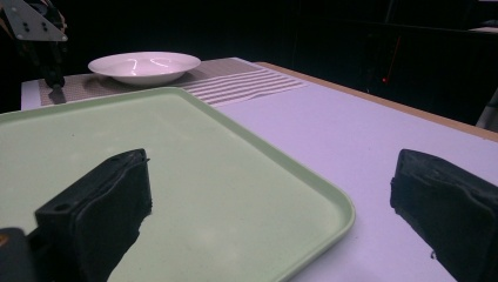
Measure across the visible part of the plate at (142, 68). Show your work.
Physical size: about 19.0 cm
Edge pixels: (89, 68), (193, 68)
Apparent size = 193 - 89 = 104 px
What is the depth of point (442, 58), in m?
0.974
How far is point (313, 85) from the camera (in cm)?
54.0
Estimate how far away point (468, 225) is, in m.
0.066
